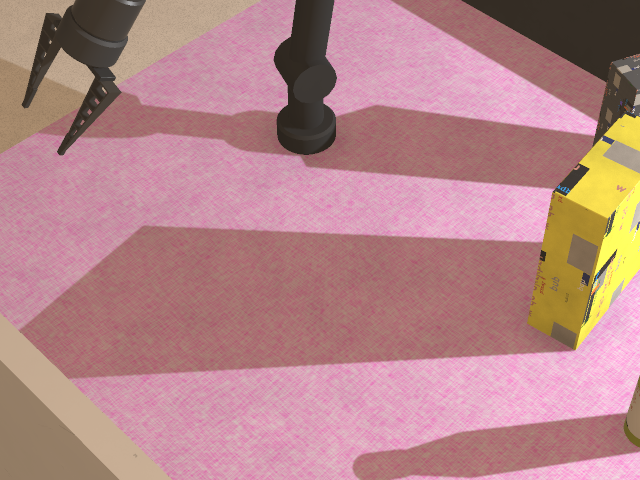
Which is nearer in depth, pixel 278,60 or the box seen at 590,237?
The box seen at 590,237, it seems.
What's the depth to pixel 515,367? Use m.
It's about 1.4 m away.
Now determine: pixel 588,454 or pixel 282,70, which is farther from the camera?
Pixel 282,70, by depth.
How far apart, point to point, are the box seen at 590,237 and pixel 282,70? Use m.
Estimated: 0.5 m.
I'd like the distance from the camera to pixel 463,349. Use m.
Pixel 463,349 sits about 1.4 m away.
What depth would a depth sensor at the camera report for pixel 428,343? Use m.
Pixel 428,343 sits about 1.4 m away.
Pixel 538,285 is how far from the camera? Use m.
Around 1.4 m.
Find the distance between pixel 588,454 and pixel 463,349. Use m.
About 0.2 m, straight-line.
